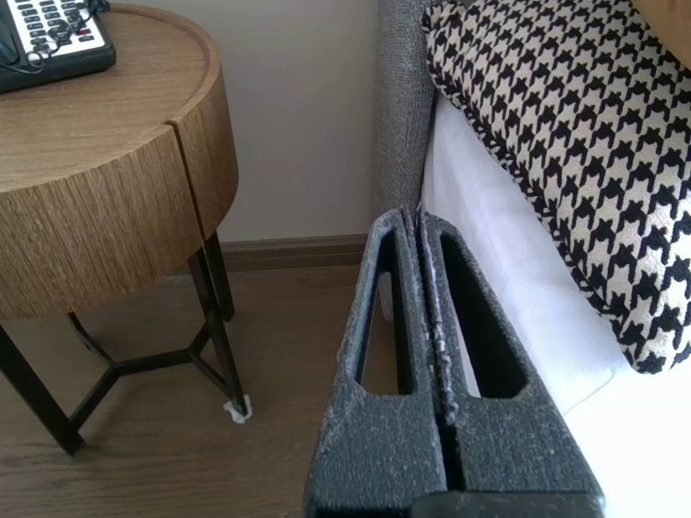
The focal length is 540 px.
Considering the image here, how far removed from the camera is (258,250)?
115.4cm

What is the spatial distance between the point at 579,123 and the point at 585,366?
0.159 m

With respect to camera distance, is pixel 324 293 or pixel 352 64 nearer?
pixel 352 64

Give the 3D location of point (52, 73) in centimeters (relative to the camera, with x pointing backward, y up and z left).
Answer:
(-55.8, 19.3, 30.3)

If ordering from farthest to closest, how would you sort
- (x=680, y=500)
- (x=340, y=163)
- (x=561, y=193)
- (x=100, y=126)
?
1. (x=340, y=163)
2. (x=100, y=126)
3. (x=561, y=193)
4. (x=680, y=500)

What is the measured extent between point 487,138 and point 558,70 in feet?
0.233

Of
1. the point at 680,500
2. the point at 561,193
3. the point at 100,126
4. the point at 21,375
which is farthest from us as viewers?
the point at 21,375

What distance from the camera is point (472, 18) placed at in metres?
0.494

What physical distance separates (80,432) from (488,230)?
816 millimetres

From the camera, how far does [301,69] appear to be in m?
0.877

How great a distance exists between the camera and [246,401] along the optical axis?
0.955 metres

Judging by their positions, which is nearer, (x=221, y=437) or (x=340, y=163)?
(x=221, y=437)

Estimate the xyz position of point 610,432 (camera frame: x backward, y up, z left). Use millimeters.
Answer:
(-312, -101, -155)

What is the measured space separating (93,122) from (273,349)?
1.973ft

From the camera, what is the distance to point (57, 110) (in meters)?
0.536

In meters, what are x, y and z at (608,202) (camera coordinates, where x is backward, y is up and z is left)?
(-0.316, 0.034, -0.157)

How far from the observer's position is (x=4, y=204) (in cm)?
44.8

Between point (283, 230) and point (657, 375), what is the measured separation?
2.929 feet

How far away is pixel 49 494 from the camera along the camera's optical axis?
2.850ft

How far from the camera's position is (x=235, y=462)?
0.891 metres

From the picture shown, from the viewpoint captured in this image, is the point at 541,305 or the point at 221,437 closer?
the point at 541,305

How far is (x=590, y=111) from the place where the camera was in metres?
0.354

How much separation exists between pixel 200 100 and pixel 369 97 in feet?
1.471
